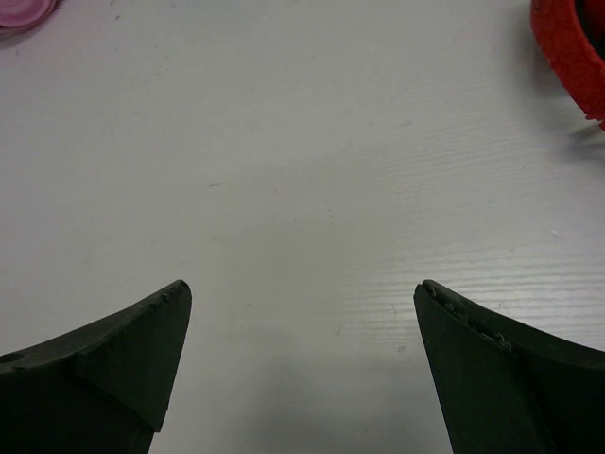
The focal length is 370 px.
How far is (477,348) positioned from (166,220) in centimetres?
24.8

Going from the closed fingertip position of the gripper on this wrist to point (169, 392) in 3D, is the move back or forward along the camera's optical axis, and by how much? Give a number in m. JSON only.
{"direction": "back", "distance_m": 0.025}

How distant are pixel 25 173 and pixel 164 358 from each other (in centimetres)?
34.0

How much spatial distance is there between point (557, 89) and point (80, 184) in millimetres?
373

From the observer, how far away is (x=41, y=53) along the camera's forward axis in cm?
40.4

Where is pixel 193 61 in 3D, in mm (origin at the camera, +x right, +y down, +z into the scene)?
(-102, -150, 330)

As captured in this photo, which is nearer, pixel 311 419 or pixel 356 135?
pixel 311 419

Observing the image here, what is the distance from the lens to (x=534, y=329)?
0.092 meters

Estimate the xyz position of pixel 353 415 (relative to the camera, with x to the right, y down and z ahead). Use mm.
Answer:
(26, 105, 209)

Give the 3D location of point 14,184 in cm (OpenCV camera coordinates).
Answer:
(-28.2, -4.3, 35.5)

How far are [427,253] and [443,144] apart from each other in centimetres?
7.3

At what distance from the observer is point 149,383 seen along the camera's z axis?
108mm

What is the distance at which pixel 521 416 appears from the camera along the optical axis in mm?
76

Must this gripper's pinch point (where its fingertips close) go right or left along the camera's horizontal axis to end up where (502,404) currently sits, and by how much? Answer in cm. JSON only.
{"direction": "right", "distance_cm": 4.6}

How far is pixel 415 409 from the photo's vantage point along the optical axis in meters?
0.201

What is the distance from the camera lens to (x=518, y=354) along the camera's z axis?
0.252ft

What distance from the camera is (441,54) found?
0.258m

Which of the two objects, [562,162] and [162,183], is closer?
[562,162]

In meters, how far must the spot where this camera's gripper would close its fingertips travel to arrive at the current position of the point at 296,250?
0.100

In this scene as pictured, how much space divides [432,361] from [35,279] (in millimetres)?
329

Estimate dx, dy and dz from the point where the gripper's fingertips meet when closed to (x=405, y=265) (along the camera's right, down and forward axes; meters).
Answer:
(0.061, -0.002, 0.075)

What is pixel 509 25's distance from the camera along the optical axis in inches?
9.81

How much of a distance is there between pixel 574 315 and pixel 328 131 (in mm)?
185

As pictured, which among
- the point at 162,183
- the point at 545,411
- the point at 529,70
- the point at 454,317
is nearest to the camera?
the point at 545,411

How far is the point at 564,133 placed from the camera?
0.218 meters

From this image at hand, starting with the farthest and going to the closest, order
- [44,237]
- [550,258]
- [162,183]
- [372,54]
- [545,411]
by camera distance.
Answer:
1. [44,237]
2. [162,183]
3. [372,54]
4. [550,258]
5. [545,411]

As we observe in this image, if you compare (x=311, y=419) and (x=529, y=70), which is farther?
(x=529, y=70)
